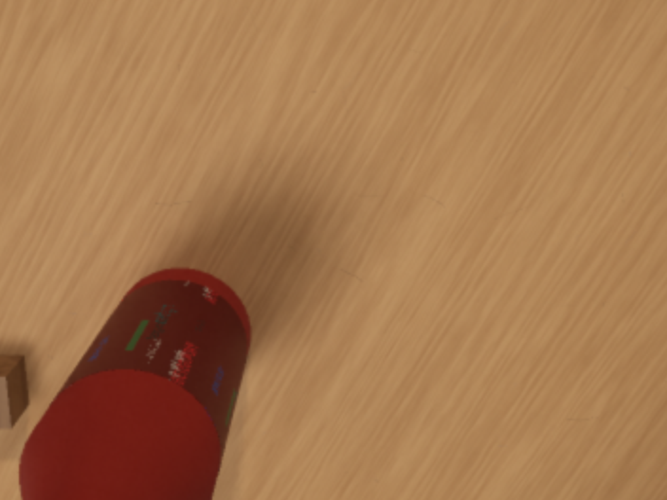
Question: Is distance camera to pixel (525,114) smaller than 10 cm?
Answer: No

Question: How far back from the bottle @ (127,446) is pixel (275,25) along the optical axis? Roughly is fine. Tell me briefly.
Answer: Looks like 10 cm.

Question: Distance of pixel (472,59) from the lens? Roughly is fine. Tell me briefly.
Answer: Pixel (472,59) sits about 34 cm away.

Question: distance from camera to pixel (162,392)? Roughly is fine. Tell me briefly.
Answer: Pixel (162,392) sits about 26 cm away.

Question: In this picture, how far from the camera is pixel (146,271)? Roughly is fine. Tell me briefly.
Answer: I'd say 36 cm.

